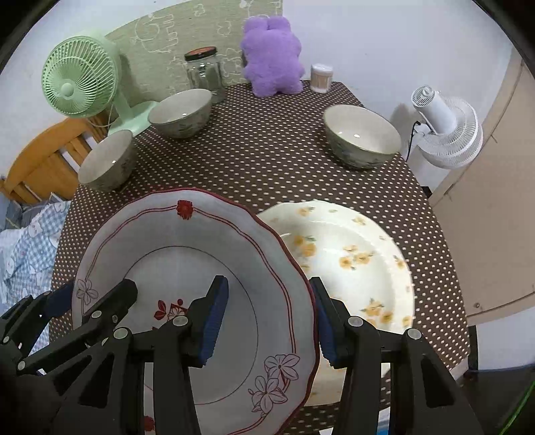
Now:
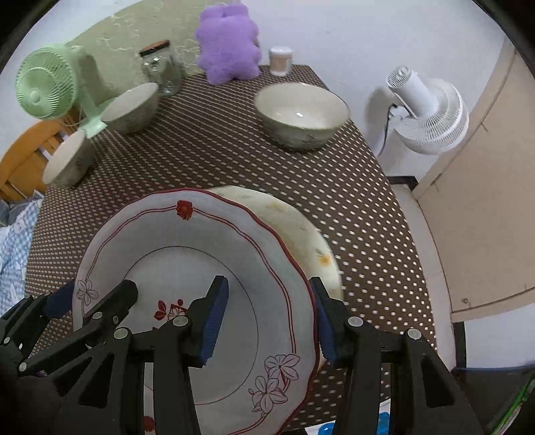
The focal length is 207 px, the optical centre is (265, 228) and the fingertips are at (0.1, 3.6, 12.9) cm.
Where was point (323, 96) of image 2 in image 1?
[379, 122]
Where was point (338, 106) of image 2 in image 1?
[393, 133]
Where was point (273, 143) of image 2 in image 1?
[335, 161]
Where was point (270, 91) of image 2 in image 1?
[332, 112]
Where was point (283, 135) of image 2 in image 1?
[352, 156]
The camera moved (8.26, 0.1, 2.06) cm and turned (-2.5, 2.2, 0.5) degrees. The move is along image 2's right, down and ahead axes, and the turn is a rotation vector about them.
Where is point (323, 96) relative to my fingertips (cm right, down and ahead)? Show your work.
Match in image 1: (379, 122)
Lens distortion: too large to triangulate
Estimated depth ≈ 24.6 cm
Right of the camera ≈ 8.4 cm
Down from the camera ≈ -19.2 cm
Offset = (right, down, depth) - fingertips = (8.4, -19.2, 24.6) - (0.1, 3.6, 12.9) = (8.3, -22.8, 11.7) cm
Between the fingers? no
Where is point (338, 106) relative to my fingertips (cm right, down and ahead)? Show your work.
Match in image 1: (393, 133)
Lens distortion: too large to triangulate
Estimated depth ≈ 23.4 cm
Right of the camera ≈ 9.9 cm
Down from the camera ≈ -16.6 cm
Offset = (right, down, depth) - fingertips = (9.9, -16.6, 23.4) - (0.1, 3.6, 12.9) = (9.8, -20.2, 10.5) cm
Between the fingers? no
